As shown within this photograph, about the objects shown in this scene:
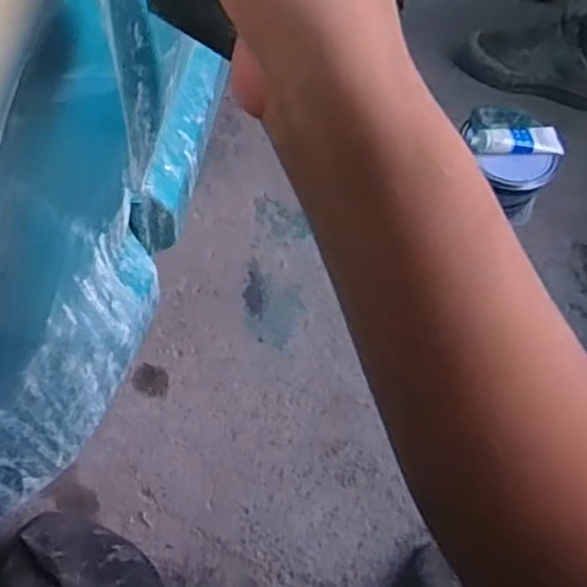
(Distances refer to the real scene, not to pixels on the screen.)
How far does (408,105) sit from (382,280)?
0.065m

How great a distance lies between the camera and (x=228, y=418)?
993mm

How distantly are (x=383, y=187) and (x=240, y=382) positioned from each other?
0.829 m

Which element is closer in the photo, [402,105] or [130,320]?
[402,105]

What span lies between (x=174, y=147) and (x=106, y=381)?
0.262m

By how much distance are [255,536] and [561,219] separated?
2.627 ft

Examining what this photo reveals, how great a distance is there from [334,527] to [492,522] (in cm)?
69.5

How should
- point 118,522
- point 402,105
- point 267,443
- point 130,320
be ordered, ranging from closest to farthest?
point 402,105 < point 130,320 < point 118,522 < point 267,443

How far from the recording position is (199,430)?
97.4 cm

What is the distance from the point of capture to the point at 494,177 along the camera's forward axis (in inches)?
43.65

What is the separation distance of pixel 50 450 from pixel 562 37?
1251mm

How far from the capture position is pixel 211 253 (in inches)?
44.75

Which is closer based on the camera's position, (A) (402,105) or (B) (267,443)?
(A) (402,105)

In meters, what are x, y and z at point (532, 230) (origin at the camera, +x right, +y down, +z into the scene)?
(0.420, -0.114, 1.267)

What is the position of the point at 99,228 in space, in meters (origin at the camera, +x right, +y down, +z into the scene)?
(-0.159, -0.052, 0.491)

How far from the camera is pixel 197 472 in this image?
37.26 inches

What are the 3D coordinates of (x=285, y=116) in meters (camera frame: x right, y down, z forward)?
(-0.005, -0.063, 0.229)

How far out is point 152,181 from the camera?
62.9 centimetres

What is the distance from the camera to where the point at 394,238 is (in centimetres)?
23.3

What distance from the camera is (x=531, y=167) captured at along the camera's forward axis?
110.6cm

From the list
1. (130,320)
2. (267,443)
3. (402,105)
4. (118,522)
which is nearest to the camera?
(402,105)

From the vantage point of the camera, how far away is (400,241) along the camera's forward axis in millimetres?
232
